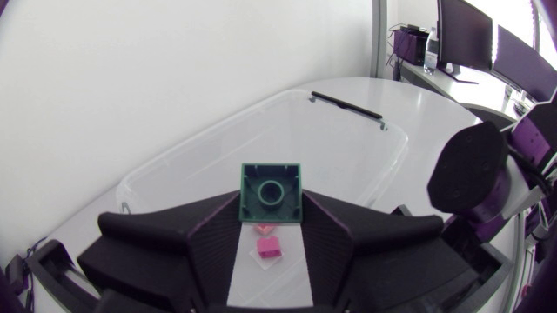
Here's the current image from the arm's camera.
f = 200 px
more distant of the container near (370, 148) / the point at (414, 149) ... The point at (414, 149).
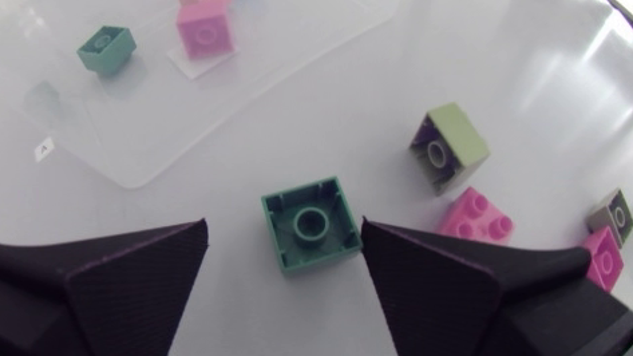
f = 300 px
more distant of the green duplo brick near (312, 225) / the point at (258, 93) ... The point at (258, 93).
